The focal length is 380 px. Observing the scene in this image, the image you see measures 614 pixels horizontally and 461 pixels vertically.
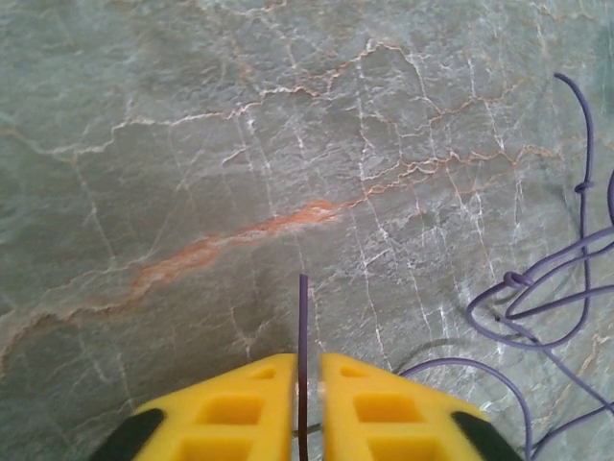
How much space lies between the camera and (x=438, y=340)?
0.124 m

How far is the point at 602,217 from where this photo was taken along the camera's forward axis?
0.170 metres

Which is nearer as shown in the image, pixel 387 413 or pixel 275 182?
pixel 387 413

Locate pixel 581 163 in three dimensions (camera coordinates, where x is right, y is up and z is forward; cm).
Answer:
(12.0, 2.9, 16.1)

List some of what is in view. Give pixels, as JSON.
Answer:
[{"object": "purple cable", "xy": [302, 307]}]

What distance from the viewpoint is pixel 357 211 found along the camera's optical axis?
10.6 cm

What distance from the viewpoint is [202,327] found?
8.7 centimetres

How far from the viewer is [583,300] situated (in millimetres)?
166

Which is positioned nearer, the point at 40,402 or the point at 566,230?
the point at 40,402

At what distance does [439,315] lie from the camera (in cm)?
12.3

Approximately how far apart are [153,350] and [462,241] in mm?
100

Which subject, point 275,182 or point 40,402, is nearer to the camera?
point 40,402

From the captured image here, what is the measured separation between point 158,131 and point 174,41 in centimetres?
2.0

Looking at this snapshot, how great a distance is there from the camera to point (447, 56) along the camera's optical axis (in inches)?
4.75

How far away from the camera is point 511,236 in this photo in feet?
0.458

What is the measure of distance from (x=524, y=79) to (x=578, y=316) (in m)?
0.104

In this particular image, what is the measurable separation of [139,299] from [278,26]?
73 mm

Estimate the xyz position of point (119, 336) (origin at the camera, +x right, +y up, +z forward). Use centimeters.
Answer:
(-3.9, -2.2, 7.9)
